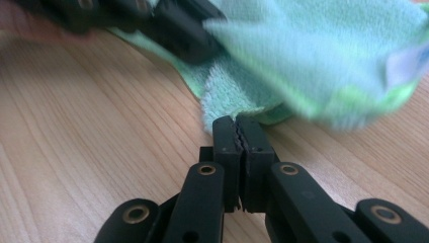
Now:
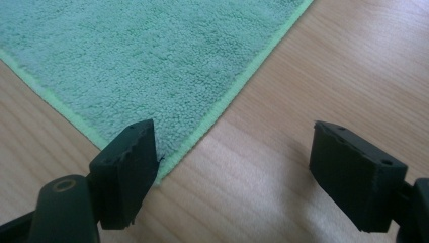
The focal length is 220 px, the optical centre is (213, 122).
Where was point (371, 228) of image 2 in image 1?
on the gripper
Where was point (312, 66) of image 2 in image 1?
out of view
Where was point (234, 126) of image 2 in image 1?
[359, 159]
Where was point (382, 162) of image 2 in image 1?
on the gripper
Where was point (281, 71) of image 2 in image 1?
[413, 105]
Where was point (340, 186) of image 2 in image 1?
on the gripper
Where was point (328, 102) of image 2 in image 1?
out of view
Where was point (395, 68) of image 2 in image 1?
out of view
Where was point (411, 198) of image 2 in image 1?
on the gripper
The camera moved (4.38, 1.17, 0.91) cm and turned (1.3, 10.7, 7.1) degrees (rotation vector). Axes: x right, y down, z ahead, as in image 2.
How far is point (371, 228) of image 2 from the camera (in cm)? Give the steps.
In image 1: it moves with the camera, so can't triangulate
Estimated depth ≈ 6.5 cm
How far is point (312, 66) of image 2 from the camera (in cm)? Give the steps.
In image 1: out of view, so can't triangulate
Estimated depth ≈ 13.0 cm
